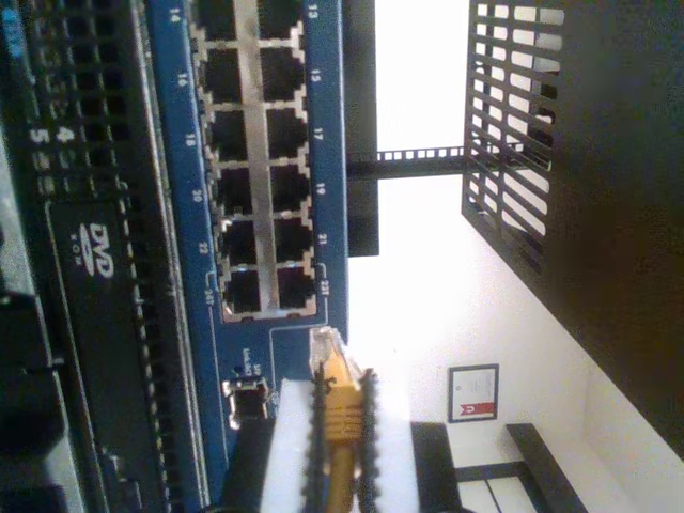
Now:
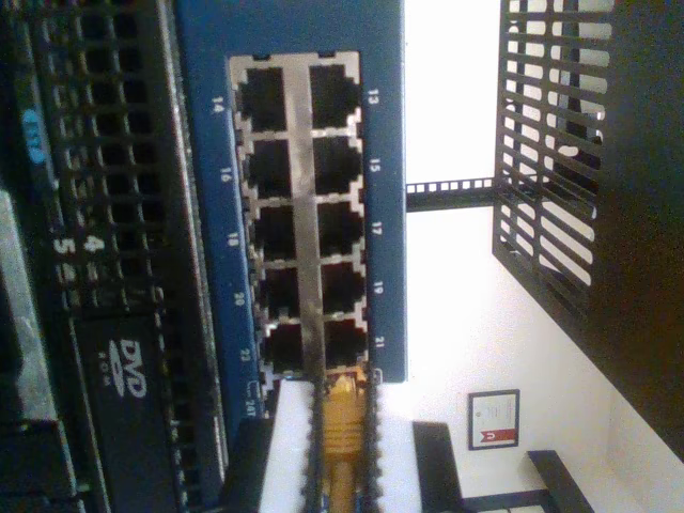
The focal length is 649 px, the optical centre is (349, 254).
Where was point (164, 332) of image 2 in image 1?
[128, 218]
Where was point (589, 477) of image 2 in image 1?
[565, 450]
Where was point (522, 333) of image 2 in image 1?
[502, 309]
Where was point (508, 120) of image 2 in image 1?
[477, 82]
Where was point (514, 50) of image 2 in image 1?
[484, 13]
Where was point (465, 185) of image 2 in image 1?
[441, 153]
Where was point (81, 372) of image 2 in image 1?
[56, 252]
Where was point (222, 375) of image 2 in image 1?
[182, 264]
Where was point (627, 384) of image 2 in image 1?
[576, 324]
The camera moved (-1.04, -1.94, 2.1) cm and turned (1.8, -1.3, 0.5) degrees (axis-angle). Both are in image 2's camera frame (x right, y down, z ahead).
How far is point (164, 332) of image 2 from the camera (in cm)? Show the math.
In image 1: (128, 218)
Lens distortion: small
Corrected for the turn = (128, 218) rotated by (-1.8, 1.3, -0.5) degrees = (144, 240)
Disparity in y = 240 − 332 = -92 px
Pixels from centre = 240 − 254 = -14 px
Depth = (focal length × move down − pixels from centre × move ahead) ÷ disparity = (649 × (-1.94) − (-14) × 2.1) ÷ (-92) = (-1259.06 − (-29.4)) ÷ (-92) = -1229.66 ÷ (-92) = 13.4 cm
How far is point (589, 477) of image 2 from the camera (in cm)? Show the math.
In image 1: (565, 450)
Lens distortion: small
Corrected for the turn = (565, 450) rotated by (-1.8, 1.3, -0.5) degrees = (586, 472)
Disparity in y = 472 − 477 = -5 px, too small to triangulate
Depth ≈ 416.0 cm
